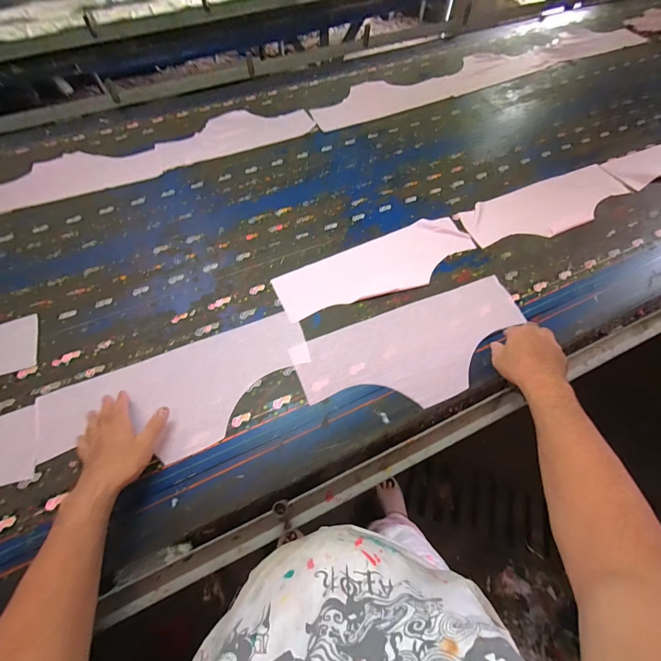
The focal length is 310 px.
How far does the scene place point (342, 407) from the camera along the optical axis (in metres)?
0.569

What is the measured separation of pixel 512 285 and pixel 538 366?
292 millimetres

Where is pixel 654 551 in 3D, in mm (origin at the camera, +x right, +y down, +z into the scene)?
(316, 215, 304)

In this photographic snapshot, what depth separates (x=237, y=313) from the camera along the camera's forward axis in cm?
65.3

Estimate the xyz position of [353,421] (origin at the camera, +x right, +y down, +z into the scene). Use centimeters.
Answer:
(4.1, 16.3, 56.0)

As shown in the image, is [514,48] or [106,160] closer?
[106,160]

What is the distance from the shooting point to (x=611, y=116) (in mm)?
964

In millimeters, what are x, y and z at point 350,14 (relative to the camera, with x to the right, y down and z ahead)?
(93, -1466, 1445)

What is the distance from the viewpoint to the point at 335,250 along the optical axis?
0.731 m

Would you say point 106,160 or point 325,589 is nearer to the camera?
point 325,589

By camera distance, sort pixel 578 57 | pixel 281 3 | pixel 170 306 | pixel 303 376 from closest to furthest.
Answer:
pixel 303 376 < pixel 170 306 < pixel 578 57 < pixel 281 3

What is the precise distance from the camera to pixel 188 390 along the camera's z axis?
56.8 cm

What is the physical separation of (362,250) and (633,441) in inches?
75.07

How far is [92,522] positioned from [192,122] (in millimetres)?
1048

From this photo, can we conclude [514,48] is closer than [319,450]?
No

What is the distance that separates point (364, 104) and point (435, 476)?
140.8 cm

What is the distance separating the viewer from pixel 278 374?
0.590m

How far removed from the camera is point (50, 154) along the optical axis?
85.1 centimetres

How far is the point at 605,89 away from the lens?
1034 millimetres

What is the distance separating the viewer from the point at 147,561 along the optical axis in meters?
0.465

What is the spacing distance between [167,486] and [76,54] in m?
1.623

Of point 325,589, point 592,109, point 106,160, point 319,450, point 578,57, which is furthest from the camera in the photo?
point 578,57

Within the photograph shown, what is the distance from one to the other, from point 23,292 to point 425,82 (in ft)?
4.231
